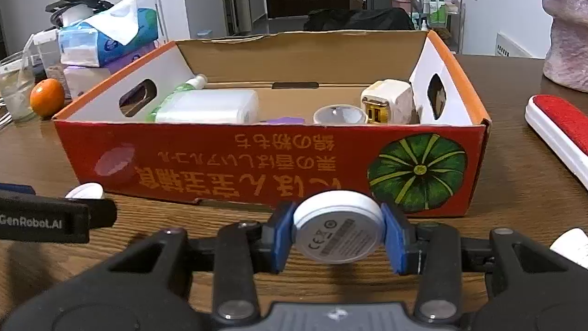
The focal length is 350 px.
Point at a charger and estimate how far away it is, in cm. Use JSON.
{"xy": [386, 102], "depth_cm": 28.9}
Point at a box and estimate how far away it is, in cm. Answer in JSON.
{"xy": [264, 164], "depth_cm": 20.6}
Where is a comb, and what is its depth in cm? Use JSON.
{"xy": [585, 256], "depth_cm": 14.1}
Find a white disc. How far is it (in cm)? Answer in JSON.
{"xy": [338, 228], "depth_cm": 12.2}
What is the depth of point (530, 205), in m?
0.219
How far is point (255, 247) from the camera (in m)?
0.093
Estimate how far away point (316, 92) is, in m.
0.407
